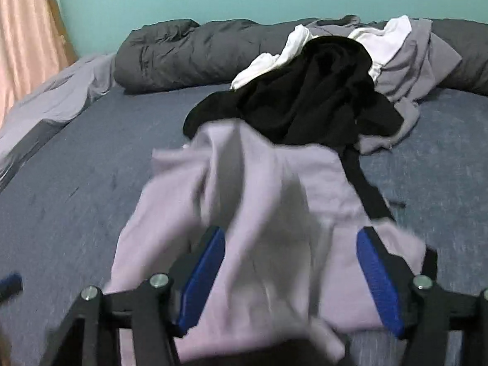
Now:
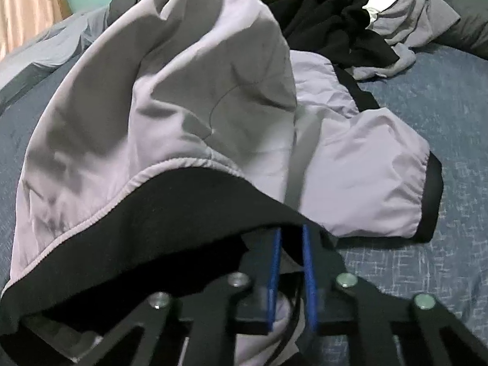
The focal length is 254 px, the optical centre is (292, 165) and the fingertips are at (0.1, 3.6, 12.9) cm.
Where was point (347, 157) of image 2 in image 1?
[355, 266]
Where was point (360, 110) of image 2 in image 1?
[367, 212]
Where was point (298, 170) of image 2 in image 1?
[315, 280]
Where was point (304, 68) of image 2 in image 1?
[314, 170]
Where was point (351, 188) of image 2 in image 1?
[358, 294]
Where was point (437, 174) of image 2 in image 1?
[431, 266]
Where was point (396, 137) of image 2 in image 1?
[396, 247]
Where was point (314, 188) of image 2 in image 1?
[329, 292]
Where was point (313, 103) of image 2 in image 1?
[325, 214]
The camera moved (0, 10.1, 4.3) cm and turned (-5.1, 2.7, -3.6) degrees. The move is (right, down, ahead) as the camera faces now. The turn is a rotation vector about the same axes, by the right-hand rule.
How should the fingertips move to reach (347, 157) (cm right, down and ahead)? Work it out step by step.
Match in image 1: (355, 266)
Lens distortion: too large to triangulate
Depth ≈ 23.1 cm
Right of the camera = (x - centre x) · depth / focal length = (347 - 292) · 23.1 / 254 = 5.0 cm
Down from the camera = (y - centre y) · depth / focal length = (157 - 165) · 23.1 / 254 = -0.7 cm
From the fingertips = (right, down, depth) - fingertips = (5.0, -0.7, 23.1) - (0.1, 3.6, 12.9) = (4.9, -4.3, 10.2) cm
Between the fingers? no
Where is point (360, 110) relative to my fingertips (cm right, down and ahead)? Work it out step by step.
Match in image 1: (367, 212)
Lens distortion: small
Without the rotation = (367, 212) rotated by (5.1, -2.7, 3.6) degrees = (351, 193)
Disparity in y = 193 - 110 = 83 px
Pixels from centre = 193 - 165 = 28 px
Depth = (focal length · move down - pixels from centre · move ahead) / disparity = (254 · 10.1 - 28 · 4.3) / 83 = (2565.4 - 120.4) / 83 = 2445 / 83 = 29.5 cm
Right of the camera ≈ 8.3 cm
Down from the camera ≈ -6.8 cm
From the fingertips = (right, down, depth) - fingertips = (8.3, -6.8, 29.5) - (0.1, 3.6, 12.9) = (8.2, -10.4, 16.6) cm
Between the fingers? no
